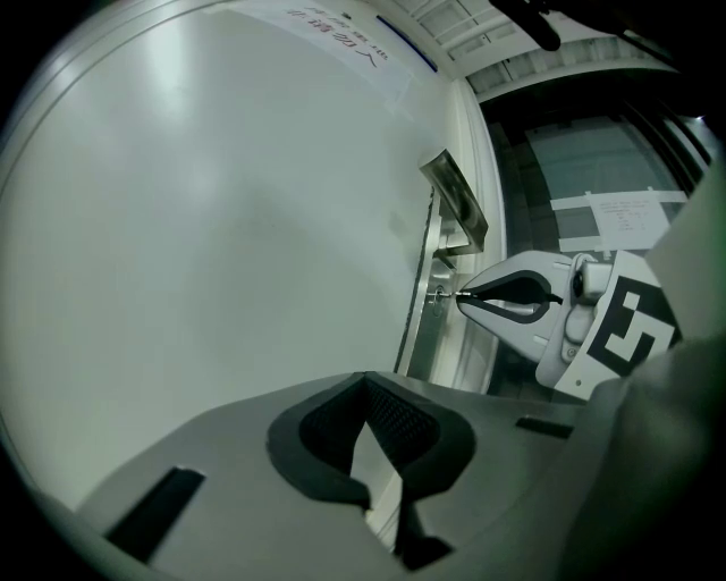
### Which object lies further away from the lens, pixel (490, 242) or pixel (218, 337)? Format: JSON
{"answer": "pixel (490, 242)"}

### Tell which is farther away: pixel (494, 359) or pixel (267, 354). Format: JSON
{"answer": "pixel (494, 359)"}

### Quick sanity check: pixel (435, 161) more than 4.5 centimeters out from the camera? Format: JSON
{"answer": true}

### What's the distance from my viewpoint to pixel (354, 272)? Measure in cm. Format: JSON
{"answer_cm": 13.6}

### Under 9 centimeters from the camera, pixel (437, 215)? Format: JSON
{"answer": false}

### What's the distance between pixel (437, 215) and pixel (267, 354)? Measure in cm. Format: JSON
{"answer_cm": 22.6}

